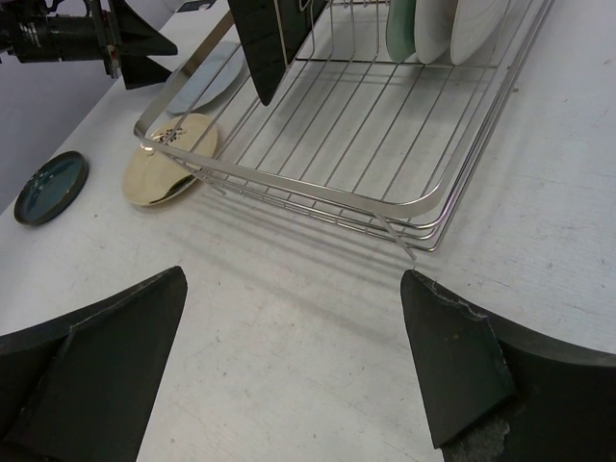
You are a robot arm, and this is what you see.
Prompt: Is the gripper going to be short of the green plate located at <400, 18> even after moving 60 cm in the direction it points? Answer in JSON.
Response: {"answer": false}

Prompt: Is the gripper going to be short of the dish rack located at <367, 144> even after moving 10 cm in the direction it points? Answer in JSON.
Response: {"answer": true}

Prompt: Is the gripper going to be short of the white plate located at <477, 16> even after moving 50 cm in the direction it points? Answer in JSON.
Response: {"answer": false}

Prompt: which way to nudge the arm for the green plate located at <400, 18>, left or right
Answer in JSON.
Response: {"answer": "right"}

Prompt: Where is the white plate located at <477, 16> left-right relative to the gripper fingers, and how far, in cm? Answer in JSON. Use signs: + is left.
Response: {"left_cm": -13.8}

Prompt: How far across, left or right, is the dish rack located at <367, 144> from the jaws, in cm? Answer in JSON. Count left as positive.
Response: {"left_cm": -6.5}

